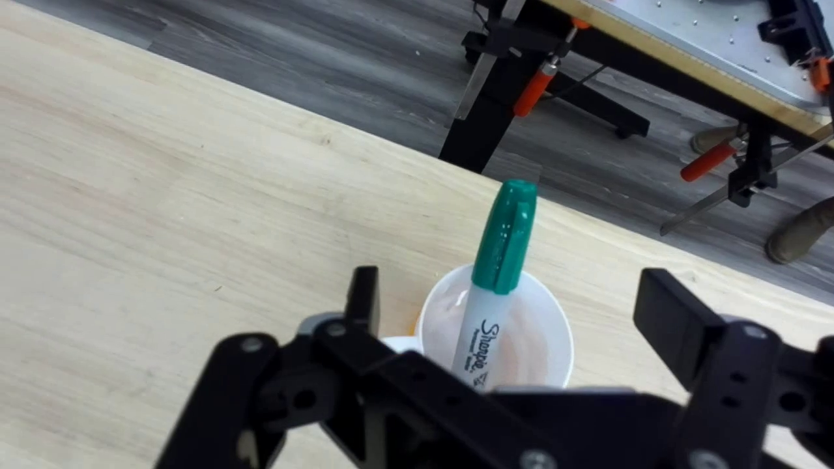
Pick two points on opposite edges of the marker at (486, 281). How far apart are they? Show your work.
Actual span ≈ 2.0 cm
Opposite edges: (471, 277), (514, 289)
Span in the image = √((514 − 471)² + (289 − 277)²) = 45 px
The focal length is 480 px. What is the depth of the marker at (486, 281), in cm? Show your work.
Distance = focal length × actual span ÷ span in the image = 480 × 2.0 ÷ 45 = 21.3 cm
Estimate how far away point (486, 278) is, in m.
0.213
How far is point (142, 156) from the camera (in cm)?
30.3
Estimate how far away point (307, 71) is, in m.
1.469
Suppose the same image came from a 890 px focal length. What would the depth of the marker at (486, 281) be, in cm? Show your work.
Distance = focal length × actual span ÷ span in the image = 890 × 2.0 ÷ 45 = 39.6 cm
